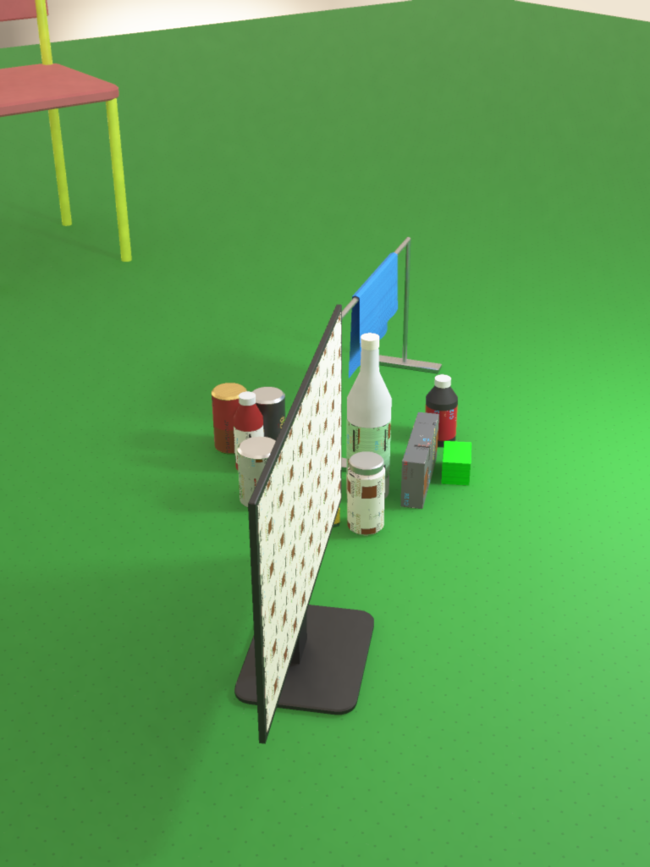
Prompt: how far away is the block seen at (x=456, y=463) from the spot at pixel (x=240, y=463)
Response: It's about 0.39m.

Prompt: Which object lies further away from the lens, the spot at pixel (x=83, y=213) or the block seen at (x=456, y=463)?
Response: My answer is the spot at pixel (x=83, y=213).

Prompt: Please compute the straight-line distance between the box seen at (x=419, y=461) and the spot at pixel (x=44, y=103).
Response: Close to 1.44m.

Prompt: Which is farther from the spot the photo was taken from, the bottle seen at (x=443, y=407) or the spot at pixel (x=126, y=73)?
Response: That's the spot at pixel (x=126, y=73).

